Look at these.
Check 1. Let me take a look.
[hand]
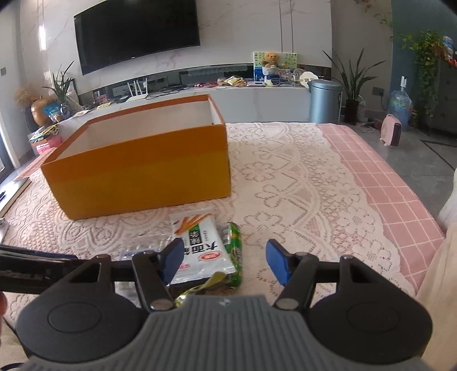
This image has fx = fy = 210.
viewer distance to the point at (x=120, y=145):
25 cm
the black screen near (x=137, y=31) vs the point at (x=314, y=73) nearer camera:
the black screen near (x=137, y=31)
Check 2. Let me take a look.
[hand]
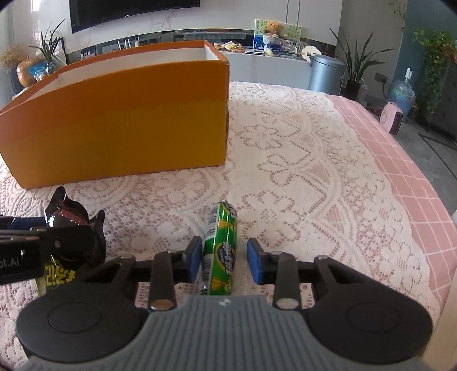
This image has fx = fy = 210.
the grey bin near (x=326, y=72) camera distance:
120 cm
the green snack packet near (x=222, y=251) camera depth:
13 cm
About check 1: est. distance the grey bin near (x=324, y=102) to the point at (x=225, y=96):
77 cm
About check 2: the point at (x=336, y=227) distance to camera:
19 cm
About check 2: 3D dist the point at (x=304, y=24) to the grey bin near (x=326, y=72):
58 cm
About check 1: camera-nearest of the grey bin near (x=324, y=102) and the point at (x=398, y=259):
the point at (x=398, y=259)
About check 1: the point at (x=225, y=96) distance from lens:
158 cm
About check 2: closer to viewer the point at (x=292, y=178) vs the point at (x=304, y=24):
the point at (x=292, y=178)
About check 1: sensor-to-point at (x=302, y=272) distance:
8 cm
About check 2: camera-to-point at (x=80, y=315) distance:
4 cm
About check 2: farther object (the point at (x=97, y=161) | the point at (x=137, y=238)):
the point at (x=97, y=161)
